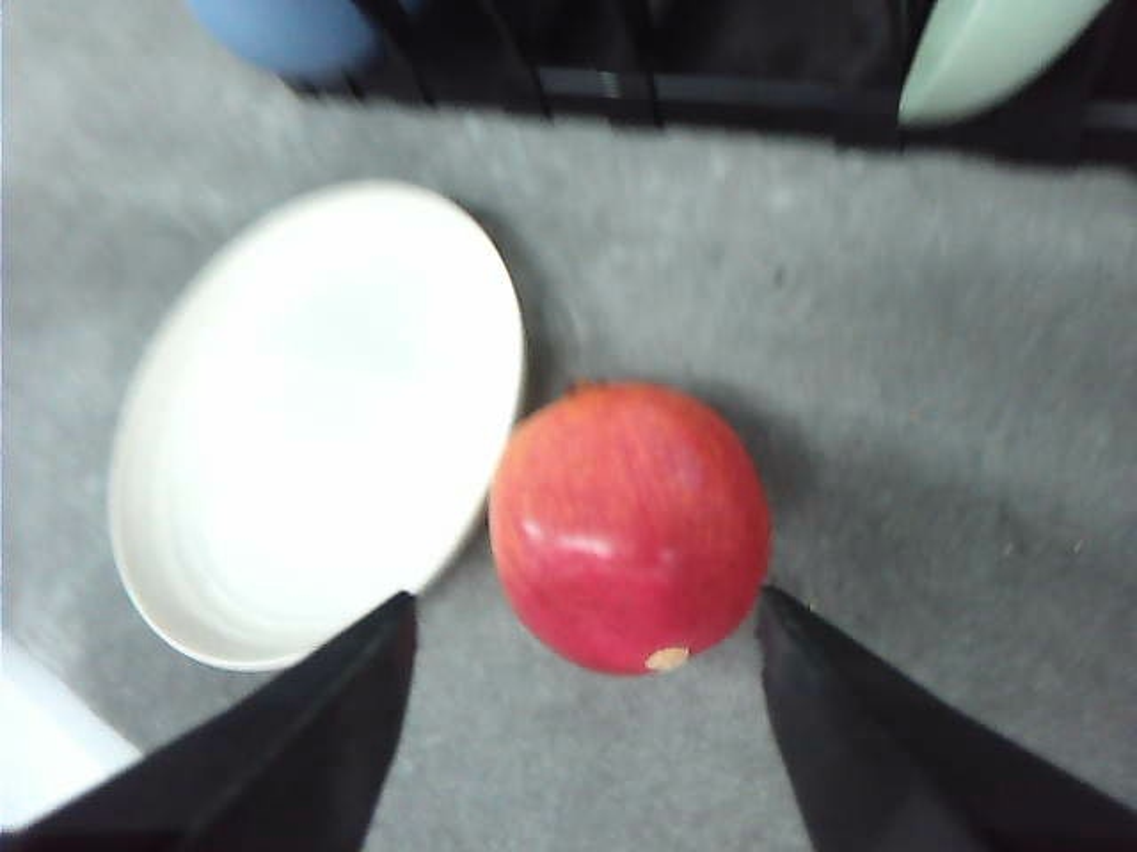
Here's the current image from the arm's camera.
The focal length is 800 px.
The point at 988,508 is 0.0 cm above the table.
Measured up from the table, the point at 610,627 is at 5.6 cm.
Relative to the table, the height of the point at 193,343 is 1.8 cm.
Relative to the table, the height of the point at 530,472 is 7.1 cm.
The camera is 24.4 cm above the table.
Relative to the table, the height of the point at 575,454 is 7.2 cm.
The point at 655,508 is 6.6 cm above the table.
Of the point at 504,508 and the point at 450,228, the point at 504,508 is higher.
